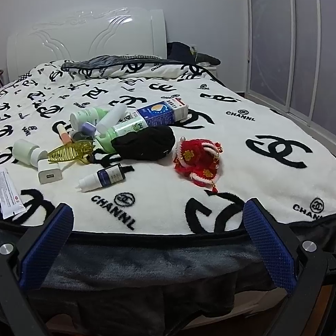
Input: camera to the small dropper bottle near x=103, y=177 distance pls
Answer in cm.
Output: 27.1 cm.
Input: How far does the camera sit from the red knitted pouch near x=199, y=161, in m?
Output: 0.293 m.
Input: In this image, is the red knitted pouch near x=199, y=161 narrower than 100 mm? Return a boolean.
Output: True
